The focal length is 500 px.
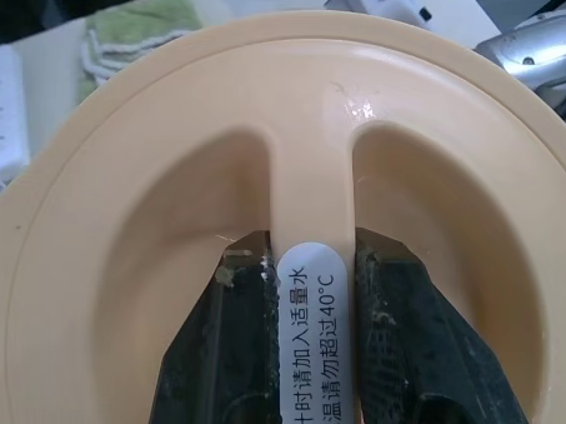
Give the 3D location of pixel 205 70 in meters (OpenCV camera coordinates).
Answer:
(-0.016, -0.030, 0.103)

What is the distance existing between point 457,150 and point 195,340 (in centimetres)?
6.6

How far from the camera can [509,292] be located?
101 millimetres

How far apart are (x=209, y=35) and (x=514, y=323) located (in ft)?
0.286

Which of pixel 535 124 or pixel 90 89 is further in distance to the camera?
pixel 90 89

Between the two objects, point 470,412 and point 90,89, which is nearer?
point 470,412

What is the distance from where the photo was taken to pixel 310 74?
0.339ft

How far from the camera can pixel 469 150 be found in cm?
10.2

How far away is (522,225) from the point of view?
0.098 meters

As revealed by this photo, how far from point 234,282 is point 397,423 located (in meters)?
0.030

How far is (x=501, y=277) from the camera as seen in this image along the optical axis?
0.337 ft

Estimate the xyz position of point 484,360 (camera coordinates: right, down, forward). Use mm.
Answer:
(26, 19, 65)

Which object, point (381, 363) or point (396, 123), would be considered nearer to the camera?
point (381, 363)

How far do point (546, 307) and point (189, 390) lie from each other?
0.070 metres

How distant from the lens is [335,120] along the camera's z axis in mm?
99

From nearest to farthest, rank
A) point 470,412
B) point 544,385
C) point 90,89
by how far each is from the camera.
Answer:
point 470,412 → point 544,385 → point 90,89

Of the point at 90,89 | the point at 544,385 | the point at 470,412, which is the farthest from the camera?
the point at 90,89

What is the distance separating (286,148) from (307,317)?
3.3 centimetres

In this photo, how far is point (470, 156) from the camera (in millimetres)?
102

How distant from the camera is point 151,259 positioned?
10.9cm

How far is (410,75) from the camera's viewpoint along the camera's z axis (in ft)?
0.349

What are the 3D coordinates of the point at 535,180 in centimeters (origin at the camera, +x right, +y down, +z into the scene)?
(5.1, -0.6, 10.1)

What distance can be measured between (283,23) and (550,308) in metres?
0.079
